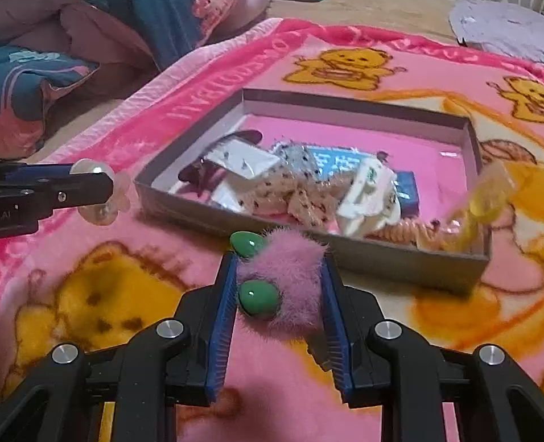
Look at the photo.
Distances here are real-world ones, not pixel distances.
[request] Straight-line distance, the spot at pixel x=427, y=289 to the spot at pixel x=297, y=221?
[reply] 4.6 inches
[request] Work out how far the spot at pixel x=465, y=190 is from the camera's viewpoint.
[reply] 12.3 inches
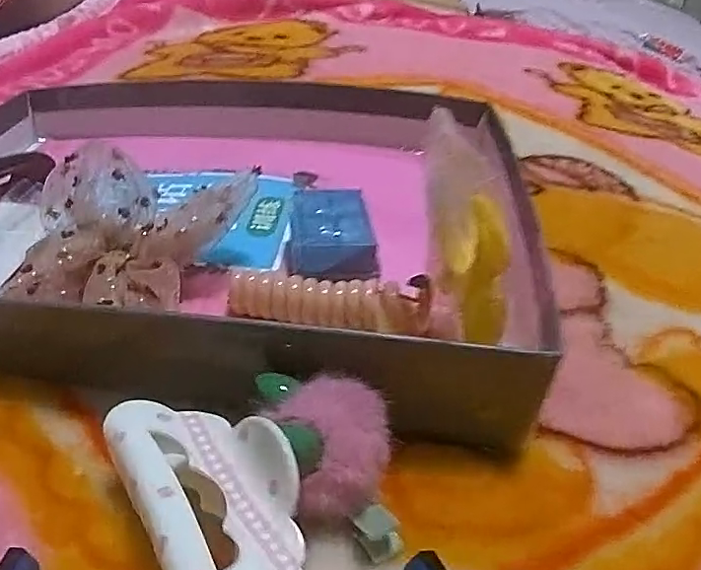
[request] Straight-line distance, the spot at pixel x=514, y=116 to the spot at pixel x=417, y=237?
[reply] 8.5 inches
[request] Work out how far the spot at pixel x=38, y=433 is from the camera's viewpoint.
[reply] 6.7 inches
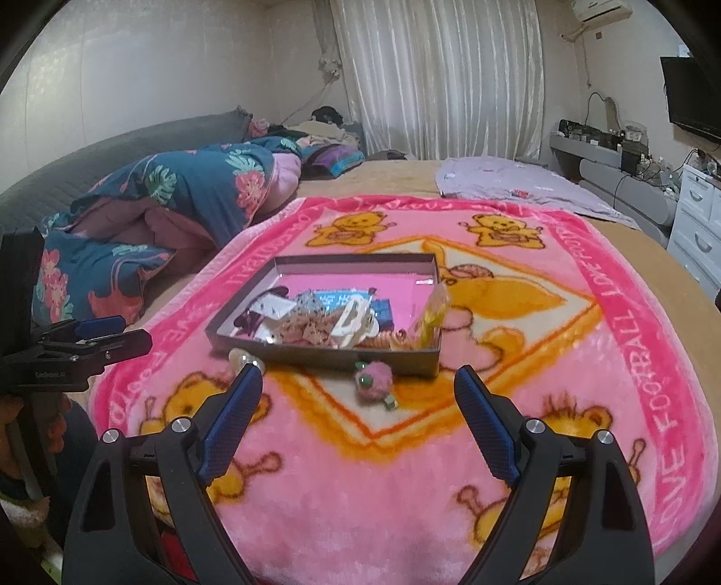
[request] Straight-line distance, the spot at pixel x=323, y=171 to the spot at pixel x=221, y=390?
[reply] 50.4 inches
[request] Work out how far the spot at pixel x=344, y=218 is from the camera's viewpoint.
[reply] 29.1 inches
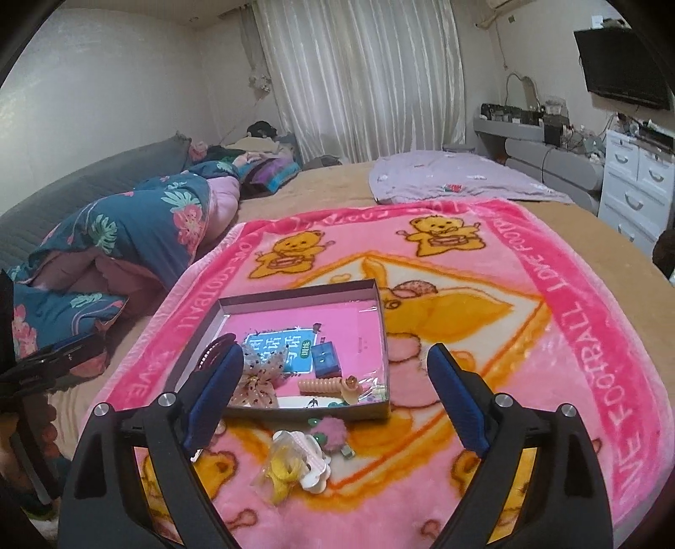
[request] Straight-line distance, the spot at pixel x=304, y=227 to the spot at pixel x=252, y=338?
[reply] 17.2 inches
[request] Work out how far the spot at pixel x=252, y=338 is from the camera's viewpoint.
[reply] 15.9 inches
